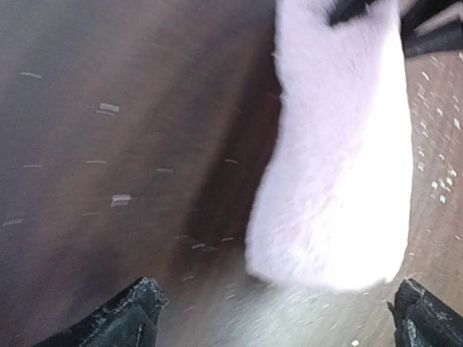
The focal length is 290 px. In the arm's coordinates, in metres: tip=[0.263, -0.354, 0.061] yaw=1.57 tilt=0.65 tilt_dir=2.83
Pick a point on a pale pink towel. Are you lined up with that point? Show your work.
Pale pink towel: pixel (328, 228)
Going straight down, the gripper lands at: (252, 269)
Offset right in the picture ≈ 0.018 m
Offset up in the picture ≈ 0.026 m
Picture right, in the arm's axes = (cos(yaw), sin(yaw)) = (cos(1.57), sin(1.57)) = (0.001, 1.000)
Picture up, in the arm's axes = (-sin(yaw), cos(yaw)) = (-1.000, 0.001)
Move = offset right × picture right + offset up × picture up = 0.018 × (0.001, 1.000) + 0.026 × (-1.000, 0.001) = (-0.026, 0.018) m
Goal = tip + move = (0.263, -0.354) + (-0.026, 0.018) = (0.237, -0.336) m
Distance to move = √((-0.026)² + 0.018²) = 0.032 m
Lined up (within 0.02 m)? 0.032 ≥ 0.02, so no
